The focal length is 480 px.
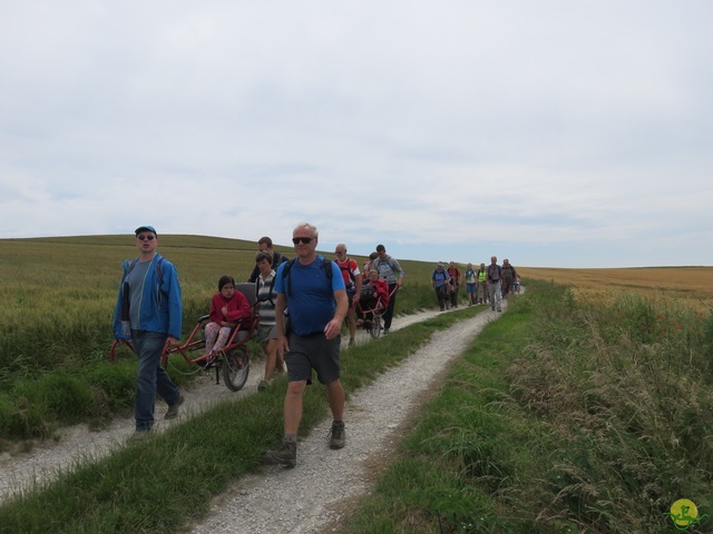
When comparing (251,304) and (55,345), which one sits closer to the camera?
(55,345)

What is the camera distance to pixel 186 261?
131ft

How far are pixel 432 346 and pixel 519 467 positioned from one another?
7119mm

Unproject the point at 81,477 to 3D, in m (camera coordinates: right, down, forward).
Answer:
(-2.13, 1.64, 3.76)

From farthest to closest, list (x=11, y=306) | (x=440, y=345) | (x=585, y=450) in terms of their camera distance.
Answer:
(x=440, y=345), (x=11, y=306), (x=585, y=450)

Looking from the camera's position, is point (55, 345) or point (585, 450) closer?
point (585, 450)

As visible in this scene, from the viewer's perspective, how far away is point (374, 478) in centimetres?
416

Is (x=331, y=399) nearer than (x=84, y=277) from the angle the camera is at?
Yes

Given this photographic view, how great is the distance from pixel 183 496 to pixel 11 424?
3064mm

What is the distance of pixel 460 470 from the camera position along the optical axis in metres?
3.96

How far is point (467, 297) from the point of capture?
27.3 m

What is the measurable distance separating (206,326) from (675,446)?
626cm

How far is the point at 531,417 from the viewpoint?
17.2 ft

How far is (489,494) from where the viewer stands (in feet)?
12.2

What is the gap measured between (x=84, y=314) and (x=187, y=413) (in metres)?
3.62

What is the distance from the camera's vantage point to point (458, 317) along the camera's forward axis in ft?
53.2

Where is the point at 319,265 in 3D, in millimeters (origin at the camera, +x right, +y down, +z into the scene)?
(-378, -17, 4910)

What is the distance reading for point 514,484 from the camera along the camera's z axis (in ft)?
11.9

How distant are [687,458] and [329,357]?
3.02m

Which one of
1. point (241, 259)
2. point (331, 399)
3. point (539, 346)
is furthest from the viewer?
point (241, 259)

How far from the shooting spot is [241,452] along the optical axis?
4.41 metres

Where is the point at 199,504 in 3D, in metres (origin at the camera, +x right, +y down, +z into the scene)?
(-1.18, 1.79, 3.66)

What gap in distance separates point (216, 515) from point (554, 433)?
289 cm
